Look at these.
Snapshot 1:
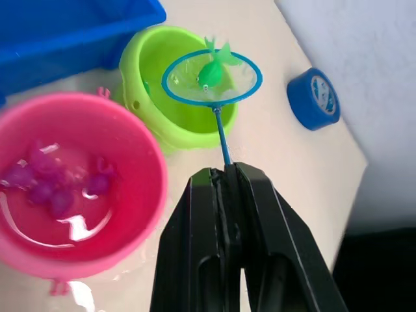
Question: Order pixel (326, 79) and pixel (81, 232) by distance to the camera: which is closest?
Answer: Closer: pixel (81, 232)

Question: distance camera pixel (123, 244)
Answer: 18.0 centimetres.

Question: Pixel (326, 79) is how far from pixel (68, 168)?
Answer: It comes to 50.2 centimetres.

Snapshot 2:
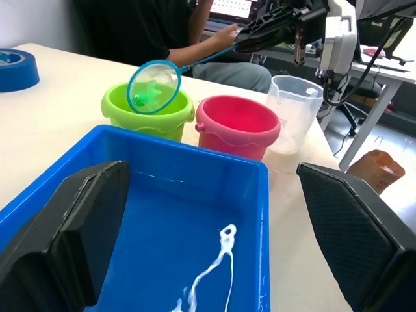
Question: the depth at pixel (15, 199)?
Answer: Around 18.7 centimetres.

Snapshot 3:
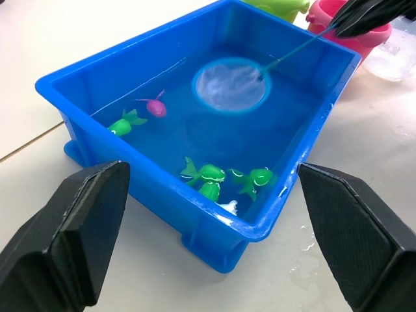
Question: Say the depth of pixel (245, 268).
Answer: Close to 19.9 centimetres.

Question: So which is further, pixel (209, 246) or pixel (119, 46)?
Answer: The farther one is pixel (119, 46).

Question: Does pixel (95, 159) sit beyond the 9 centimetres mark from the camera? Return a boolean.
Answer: true

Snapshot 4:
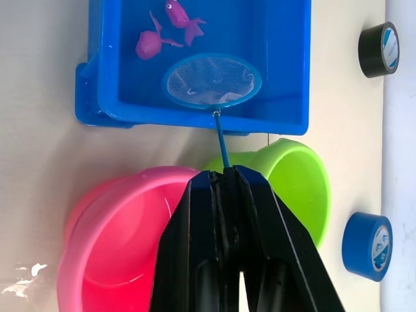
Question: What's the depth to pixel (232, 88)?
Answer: Estimated at 18.5 centimetres.

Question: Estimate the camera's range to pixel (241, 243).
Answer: Looks like 6.5 centimetres.

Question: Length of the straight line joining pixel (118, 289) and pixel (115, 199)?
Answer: About 9.9 centimetres.

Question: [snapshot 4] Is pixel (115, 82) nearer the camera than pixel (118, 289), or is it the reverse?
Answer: Should be pixel (115, 82).

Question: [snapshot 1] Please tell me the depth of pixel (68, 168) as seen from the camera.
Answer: 21.9 centimetres.

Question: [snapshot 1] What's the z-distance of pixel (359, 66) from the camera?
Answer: Roughly 56.1 centimetres.

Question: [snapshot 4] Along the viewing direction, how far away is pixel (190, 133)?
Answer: Roughly 25.0 centimetres.

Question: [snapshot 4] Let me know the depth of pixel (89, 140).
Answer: 20.1 centimetres from the camera.

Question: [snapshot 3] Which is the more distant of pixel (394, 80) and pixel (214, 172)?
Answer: Pixel (394, 80) is the more distant one.

